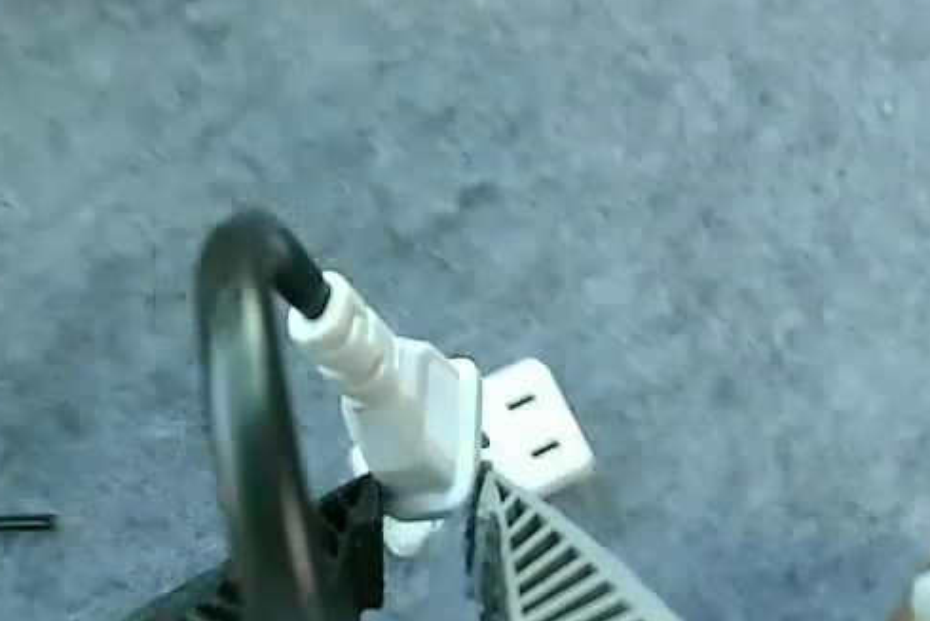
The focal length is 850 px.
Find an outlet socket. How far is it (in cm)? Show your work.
Pixel: (538, 426)
Opposite edges: (495, 372), (557, 492)
Size in pixels = √((557 - 495)² + (492 - 372)²) = 135 px
Actual size ≈ 3.1 cm
Distance from the camera = focal length · actual size / size in pixels = 850 · 3.1 / 135 = 19.5 cm
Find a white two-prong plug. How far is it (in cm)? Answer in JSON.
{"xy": [399, 407], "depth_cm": 11.9}
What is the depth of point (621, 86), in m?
0.220
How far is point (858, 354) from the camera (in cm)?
20.9
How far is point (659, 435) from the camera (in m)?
0.204
